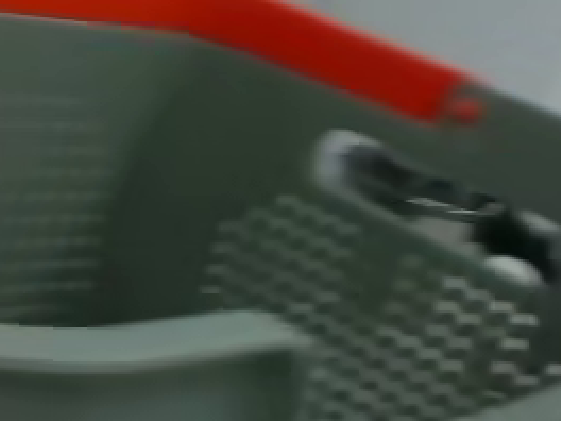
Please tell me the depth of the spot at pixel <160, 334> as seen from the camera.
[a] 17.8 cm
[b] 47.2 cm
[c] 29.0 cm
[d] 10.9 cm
a
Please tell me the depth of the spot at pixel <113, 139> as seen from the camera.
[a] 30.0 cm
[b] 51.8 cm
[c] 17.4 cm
b
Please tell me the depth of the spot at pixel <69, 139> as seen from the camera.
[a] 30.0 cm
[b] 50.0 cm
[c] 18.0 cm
b
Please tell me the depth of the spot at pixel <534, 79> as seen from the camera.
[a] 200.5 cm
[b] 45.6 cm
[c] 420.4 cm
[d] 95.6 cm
d
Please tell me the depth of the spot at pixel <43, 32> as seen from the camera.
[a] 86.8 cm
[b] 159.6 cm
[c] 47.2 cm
c
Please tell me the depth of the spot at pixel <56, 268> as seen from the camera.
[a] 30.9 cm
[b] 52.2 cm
b
